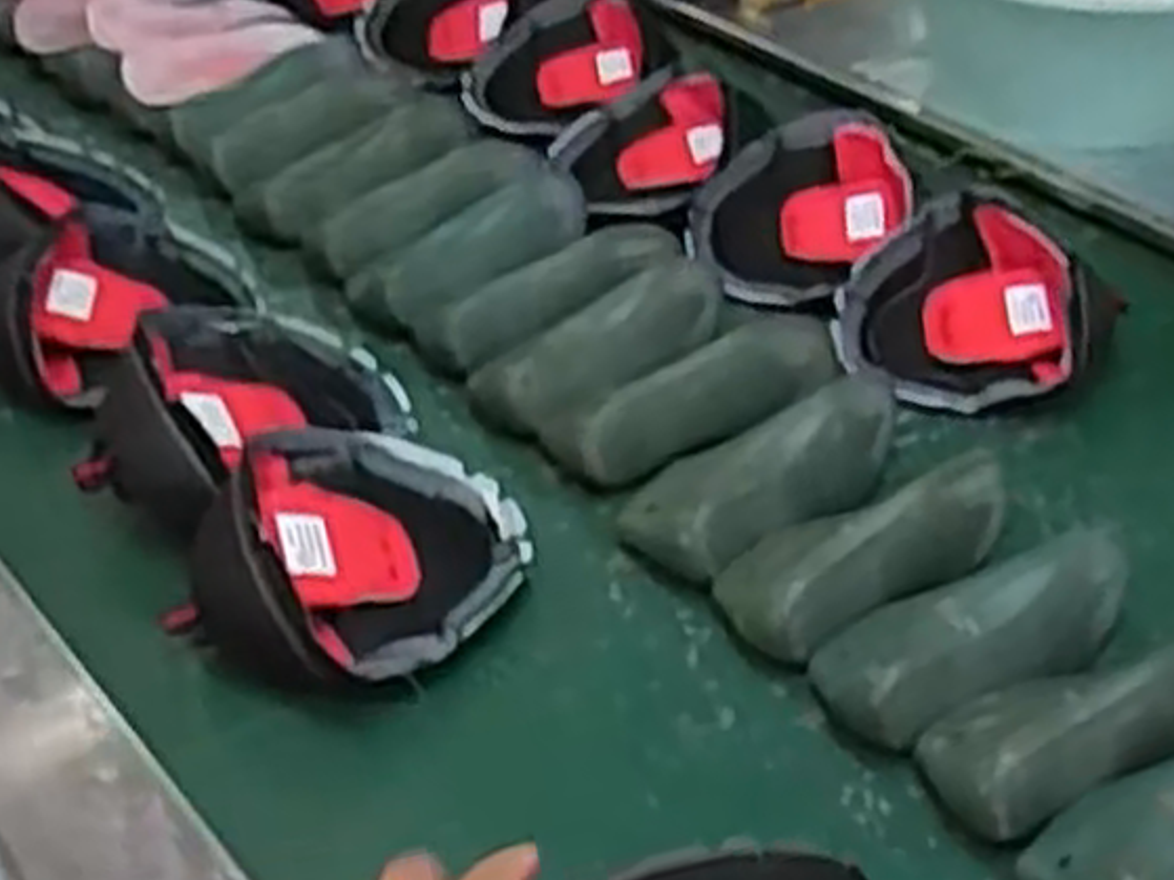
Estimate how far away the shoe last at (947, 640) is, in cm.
80.9
